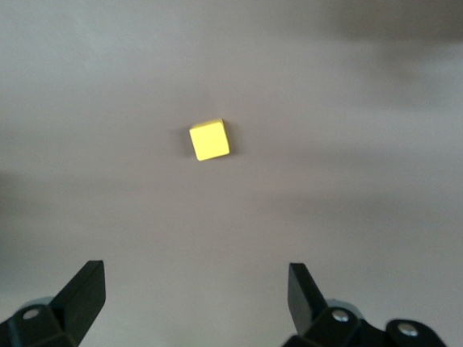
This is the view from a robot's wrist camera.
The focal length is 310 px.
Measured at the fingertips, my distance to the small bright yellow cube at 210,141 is 0.317 meters.
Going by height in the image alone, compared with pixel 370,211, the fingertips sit lower.
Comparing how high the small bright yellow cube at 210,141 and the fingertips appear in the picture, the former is higher.
